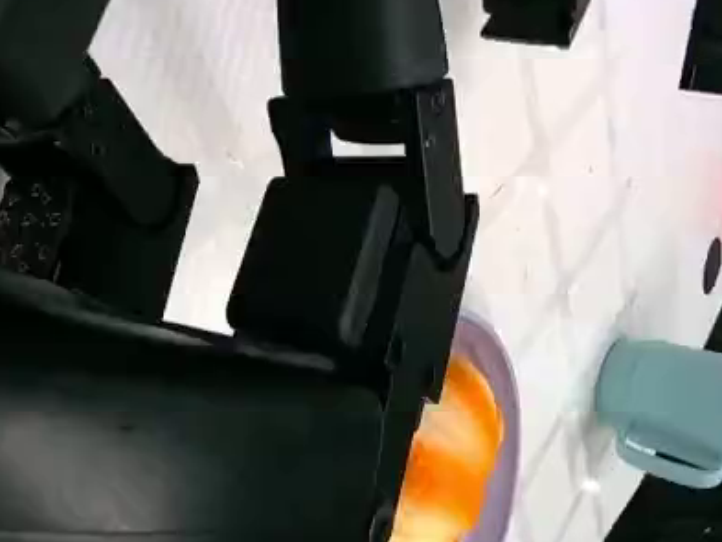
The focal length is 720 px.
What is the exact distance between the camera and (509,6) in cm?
22.7

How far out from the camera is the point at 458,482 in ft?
0.936

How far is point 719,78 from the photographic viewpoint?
7.99 inches

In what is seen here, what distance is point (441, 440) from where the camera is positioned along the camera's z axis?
0.284 metres

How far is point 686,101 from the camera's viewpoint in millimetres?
503
